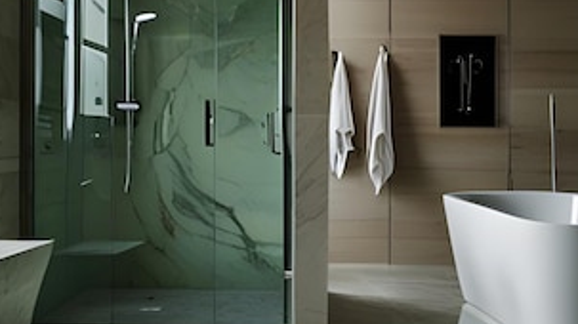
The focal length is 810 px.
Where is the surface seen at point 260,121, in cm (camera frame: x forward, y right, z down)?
(426, -15, -21)

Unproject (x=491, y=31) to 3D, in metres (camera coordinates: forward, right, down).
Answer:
(6.37, 1.53, -0.99)

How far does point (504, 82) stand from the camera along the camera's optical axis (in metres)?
6.39

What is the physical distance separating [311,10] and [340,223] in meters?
2.51

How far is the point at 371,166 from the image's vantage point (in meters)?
6.19

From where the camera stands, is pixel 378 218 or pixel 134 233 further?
pixel 378 218

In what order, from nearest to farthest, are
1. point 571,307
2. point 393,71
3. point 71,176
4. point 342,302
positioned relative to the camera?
1. point 571,307
2. point 71,176
3. point 342,302
4. point 393,71

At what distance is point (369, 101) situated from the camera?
6348 millimetres

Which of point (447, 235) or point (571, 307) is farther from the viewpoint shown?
point (447, 235)

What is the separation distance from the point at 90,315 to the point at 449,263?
3101 millimetres

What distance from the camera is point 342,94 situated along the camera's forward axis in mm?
6284

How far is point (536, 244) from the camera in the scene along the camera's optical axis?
369cm

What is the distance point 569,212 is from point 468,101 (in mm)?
1441

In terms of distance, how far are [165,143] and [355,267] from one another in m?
2.48

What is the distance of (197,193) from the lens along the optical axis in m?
4.29

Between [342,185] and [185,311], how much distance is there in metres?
2.35

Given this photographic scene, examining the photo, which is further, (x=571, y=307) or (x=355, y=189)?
(x=355, y=189)

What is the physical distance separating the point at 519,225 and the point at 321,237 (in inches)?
37.6

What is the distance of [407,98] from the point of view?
20.8 feet

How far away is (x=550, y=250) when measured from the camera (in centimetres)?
361

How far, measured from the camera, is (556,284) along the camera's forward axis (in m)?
3.61

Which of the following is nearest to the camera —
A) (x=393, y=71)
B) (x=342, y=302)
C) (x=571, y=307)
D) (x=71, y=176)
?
(x=571, y=307)

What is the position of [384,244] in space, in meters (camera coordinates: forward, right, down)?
(6.33, 0.73, 0.64)
